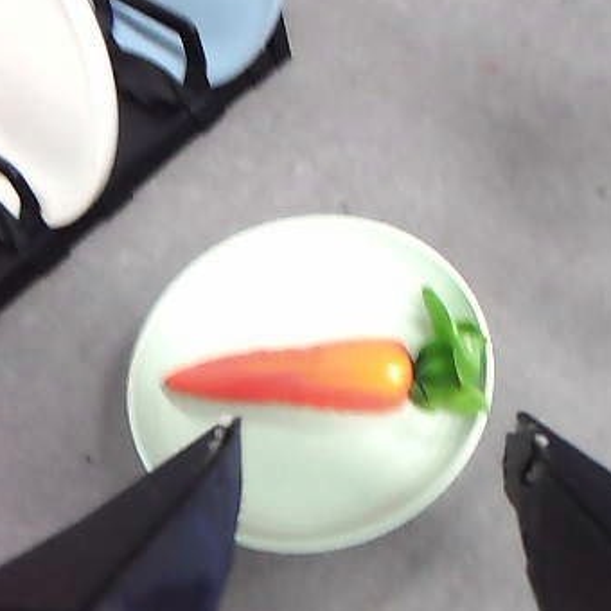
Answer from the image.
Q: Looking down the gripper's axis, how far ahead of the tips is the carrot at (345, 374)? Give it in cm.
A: About 26.8 centimeters.
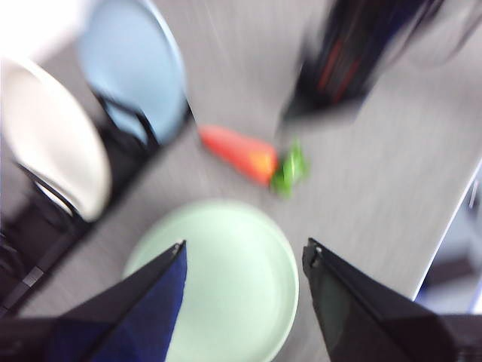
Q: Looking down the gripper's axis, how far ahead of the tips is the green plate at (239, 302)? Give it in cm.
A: About 20.0 centimeters.
